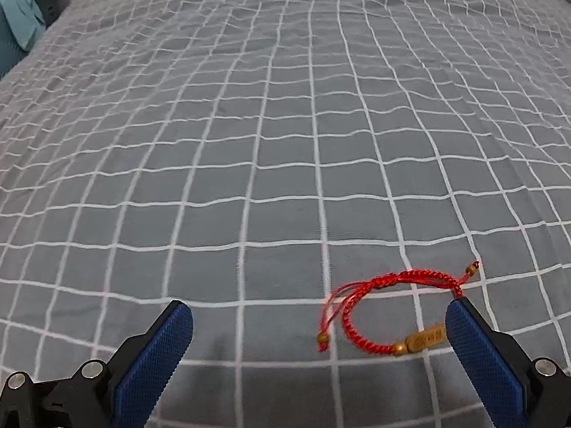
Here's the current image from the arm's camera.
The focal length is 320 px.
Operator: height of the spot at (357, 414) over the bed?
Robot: 0.0 cm
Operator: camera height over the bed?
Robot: 16.0 cm
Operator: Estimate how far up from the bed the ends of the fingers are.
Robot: 3.6 cm
